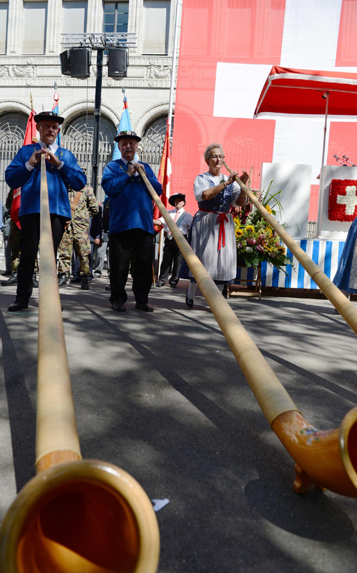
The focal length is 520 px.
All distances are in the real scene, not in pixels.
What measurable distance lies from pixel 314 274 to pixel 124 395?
1.20 meters

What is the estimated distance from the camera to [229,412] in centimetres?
262

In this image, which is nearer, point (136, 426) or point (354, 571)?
point (354, 571)

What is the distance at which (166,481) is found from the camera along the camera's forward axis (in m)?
1.91

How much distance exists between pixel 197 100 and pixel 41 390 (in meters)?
11.2

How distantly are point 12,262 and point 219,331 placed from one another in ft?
15.4

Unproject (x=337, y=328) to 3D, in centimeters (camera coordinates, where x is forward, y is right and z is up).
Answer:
(530, 162, -43)

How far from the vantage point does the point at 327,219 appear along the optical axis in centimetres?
890

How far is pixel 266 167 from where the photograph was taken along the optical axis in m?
8.95

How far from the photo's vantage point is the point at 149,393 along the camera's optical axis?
2.86 m

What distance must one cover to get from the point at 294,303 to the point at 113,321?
3.20m

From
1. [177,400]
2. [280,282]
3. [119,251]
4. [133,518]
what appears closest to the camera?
[133,518]

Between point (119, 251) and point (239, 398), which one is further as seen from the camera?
point (119, 251)

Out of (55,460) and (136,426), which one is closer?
(55,460)

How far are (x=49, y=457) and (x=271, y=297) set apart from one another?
6964 mm

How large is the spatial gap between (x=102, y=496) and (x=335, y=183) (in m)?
8.36

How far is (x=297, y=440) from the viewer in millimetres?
1582

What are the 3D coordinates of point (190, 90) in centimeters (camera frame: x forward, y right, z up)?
(1160, 27, 437)

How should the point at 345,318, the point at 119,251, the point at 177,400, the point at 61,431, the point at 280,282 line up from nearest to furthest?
the point at 61,431 < the point at 345,318 < the point at 177,400 < the point at 119,251 < the point at 280,282

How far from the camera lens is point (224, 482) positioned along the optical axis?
191 centimetres

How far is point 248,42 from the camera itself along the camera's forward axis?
1141 cm

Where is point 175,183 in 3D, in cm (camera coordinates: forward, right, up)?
(1151, -6, 227)

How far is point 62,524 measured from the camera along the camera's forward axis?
49.5 inches
